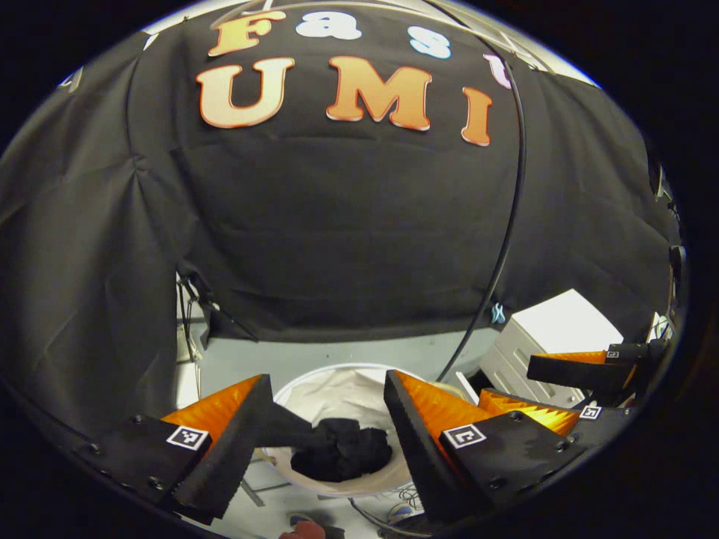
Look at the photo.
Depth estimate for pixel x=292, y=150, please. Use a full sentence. In camera coordinates, pixel x=292, y=150 has a depth of 22.6 in.
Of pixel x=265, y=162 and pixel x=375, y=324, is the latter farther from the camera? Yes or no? yes
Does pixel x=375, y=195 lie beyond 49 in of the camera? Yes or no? no
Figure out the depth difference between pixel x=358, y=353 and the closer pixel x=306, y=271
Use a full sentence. From the viewpoint, pixel x=358, y=353 is farther than pixel x=306, y=271 by approximately 7.8 in.
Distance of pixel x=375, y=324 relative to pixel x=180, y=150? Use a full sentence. Pixel x=180, y=150 and pixel x=375, y=324 are 43.7 in apart.
